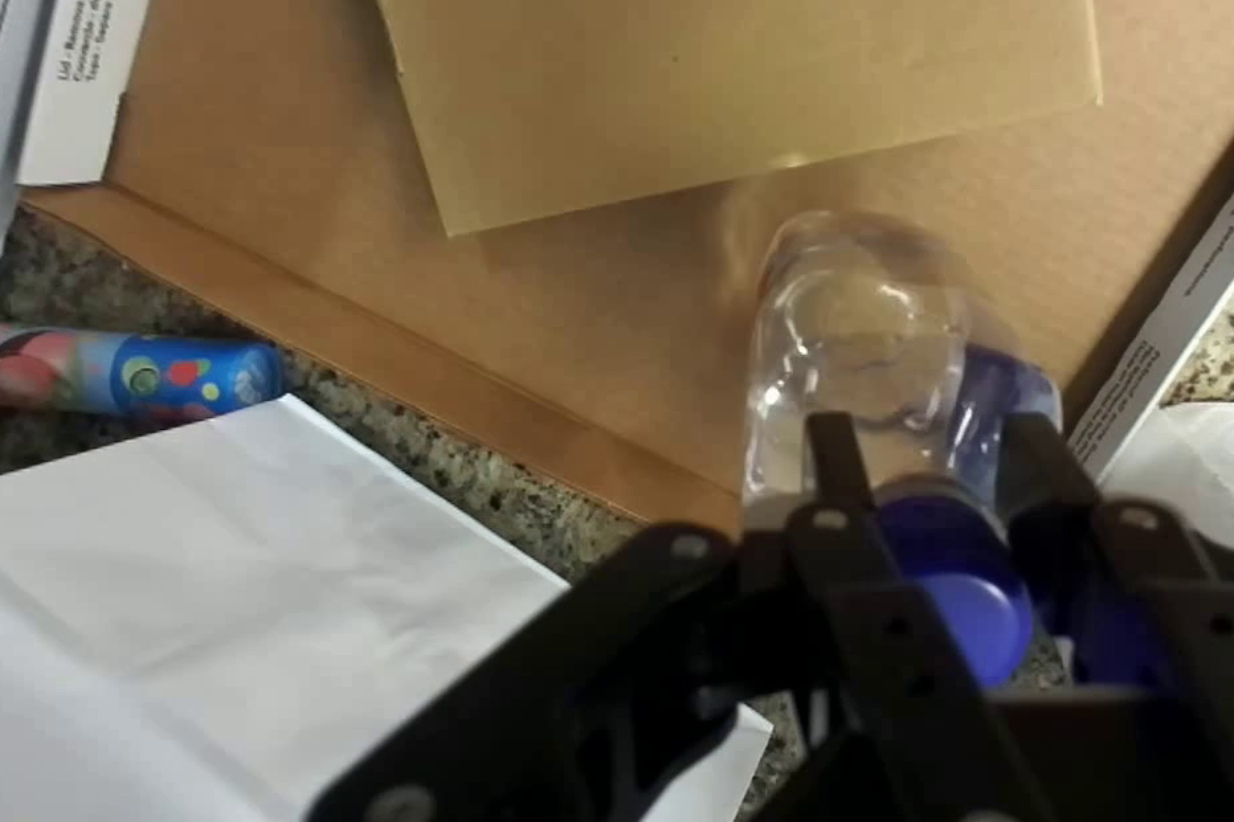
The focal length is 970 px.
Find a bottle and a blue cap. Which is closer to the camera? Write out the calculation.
Bottle: at (887, 348), depth ≈ 19.6 cm
Blue cap: at (946, 544), depth ≈ 14.7 cm
Comparison: 14.7 < 19.6
Closer to the camera: blue cap
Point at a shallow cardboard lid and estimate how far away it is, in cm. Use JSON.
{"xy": [558, 326], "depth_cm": 38.9}
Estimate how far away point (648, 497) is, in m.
0.379
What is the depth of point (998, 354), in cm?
19.4
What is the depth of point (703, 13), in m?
0.306
